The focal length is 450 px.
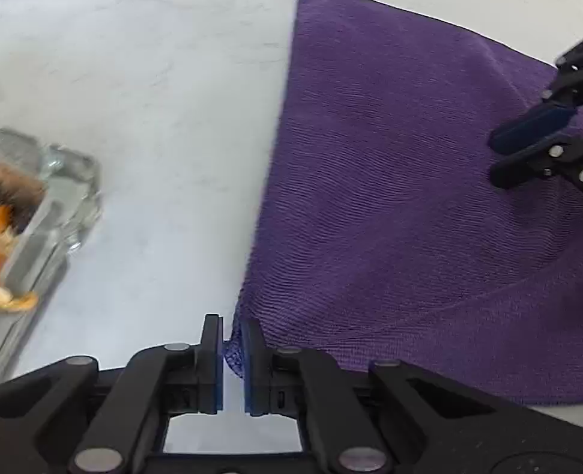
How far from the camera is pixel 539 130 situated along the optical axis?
22.7cm

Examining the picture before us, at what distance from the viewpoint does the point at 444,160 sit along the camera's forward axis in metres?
0.25

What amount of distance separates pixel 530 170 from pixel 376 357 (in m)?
0.13

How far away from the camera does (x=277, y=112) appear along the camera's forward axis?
0.25 metres

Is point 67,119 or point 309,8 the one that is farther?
point 309,8

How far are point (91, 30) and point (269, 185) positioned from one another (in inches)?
7.25

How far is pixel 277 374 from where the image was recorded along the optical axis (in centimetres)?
10.3

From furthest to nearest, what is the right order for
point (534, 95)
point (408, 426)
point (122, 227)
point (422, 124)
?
1. point (534, 95)
2. point (422, 124)
3. point (122, 227)
4. point (408, 426)

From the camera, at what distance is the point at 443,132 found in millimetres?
257

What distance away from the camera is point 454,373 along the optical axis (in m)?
0.19

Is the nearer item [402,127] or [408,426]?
[408,426]

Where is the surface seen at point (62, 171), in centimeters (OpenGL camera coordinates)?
(-9.6, 2.8, -17.0)

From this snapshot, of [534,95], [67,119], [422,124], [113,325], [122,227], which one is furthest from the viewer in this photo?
[534,95]

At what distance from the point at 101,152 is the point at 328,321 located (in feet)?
0.48

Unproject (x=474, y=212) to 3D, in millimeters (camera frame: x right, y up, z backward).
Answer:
(101, 13, -231)

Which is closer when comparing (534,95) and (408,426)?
(408,426)

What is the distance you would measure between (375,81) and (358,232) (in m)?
0.12

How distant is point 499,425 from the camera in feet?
0.22

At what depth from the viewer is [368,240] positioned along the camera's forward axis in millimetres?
213

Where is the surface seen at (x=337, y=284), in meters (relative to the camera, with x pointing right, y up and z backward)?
(0.021, -0.021, -0.199)

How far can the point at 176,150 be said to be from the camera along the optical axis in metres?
0.23

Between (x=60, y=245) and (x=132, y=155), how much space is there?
7.2 cm

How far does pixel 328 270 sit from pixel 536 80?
0.813ft
